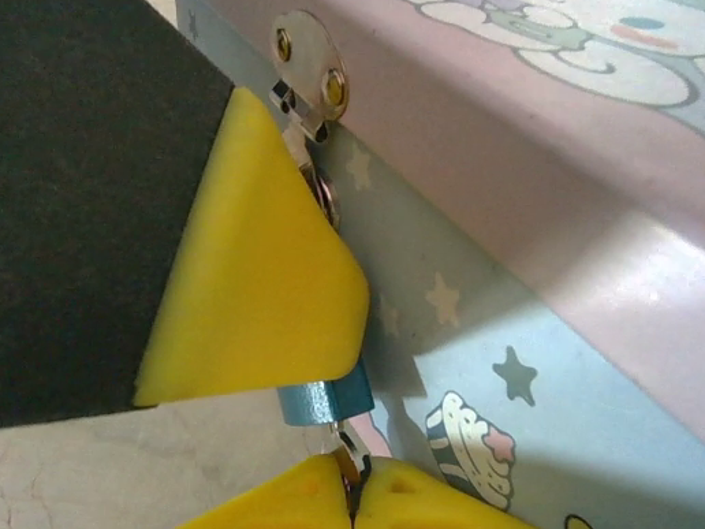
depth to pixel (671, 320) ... 44 millimetres.
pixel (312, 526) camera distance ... 68 millimetres.
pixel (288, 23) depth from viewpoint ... 77 millimetres.
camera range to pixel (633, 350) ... 48 millimetres.
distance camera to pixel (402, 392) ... 87 millimetres.
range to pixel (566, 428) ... 59 millimetres.
